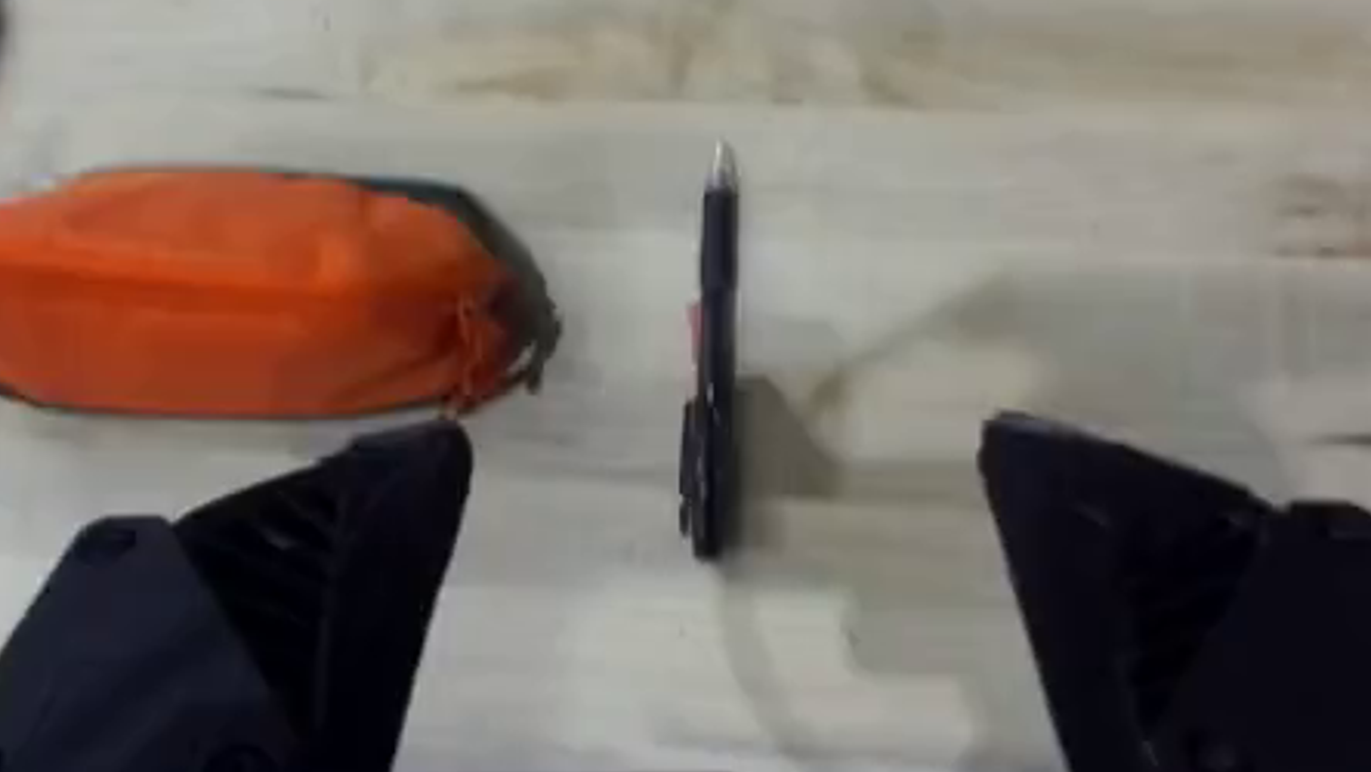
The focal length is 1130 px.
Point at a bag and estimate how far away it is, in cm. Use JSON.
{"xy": [180, 291], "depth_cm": 32.9}
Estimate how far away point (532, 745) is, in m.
0.41
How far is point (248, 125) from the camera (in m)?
0.43
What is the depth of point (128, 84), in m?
0.43
